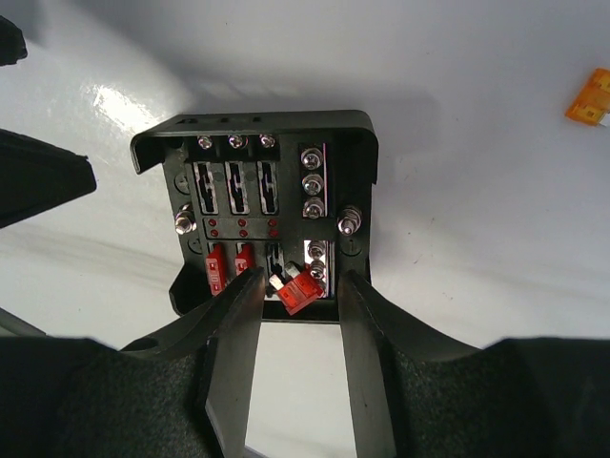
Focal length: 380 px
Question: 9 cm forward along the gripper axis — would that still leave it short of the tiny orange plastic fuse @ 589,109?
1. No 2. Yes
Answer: 1.

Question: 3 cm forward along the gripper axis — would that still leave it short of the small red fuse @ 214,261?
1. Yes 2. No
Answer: 2.

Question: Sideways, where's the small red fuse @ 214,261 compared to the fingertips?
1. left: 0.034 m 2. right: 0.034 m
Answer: 1.

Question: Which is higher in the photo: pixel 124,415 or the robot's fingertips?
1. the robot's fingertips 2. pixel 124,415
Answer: 1.

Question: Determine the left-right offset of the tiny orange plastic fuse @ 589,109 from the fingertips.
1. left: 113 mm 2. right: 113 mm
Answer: 2.

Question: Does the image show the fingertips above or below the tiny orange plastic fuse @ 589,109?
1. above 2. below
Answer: 2.

